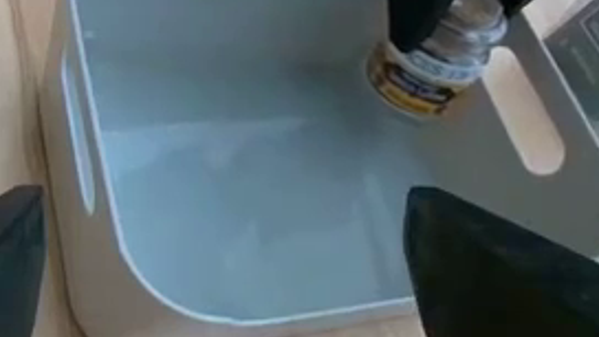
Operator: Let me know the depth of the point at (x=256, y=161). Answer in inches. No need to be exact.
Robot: 12 inches
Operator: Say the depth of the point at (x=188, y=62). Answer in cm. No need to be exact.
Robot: 31 centimeters
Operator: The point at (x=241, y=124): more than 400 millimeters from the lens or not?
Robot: no
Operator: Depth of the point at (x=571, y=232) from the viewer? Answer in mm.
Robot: 293 millimeters
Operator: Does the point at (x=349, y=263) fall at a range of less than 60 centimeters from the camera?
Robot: yes
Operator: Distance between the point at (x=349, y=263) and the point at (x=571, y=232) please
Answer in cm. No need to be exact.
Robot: 8 centimeters
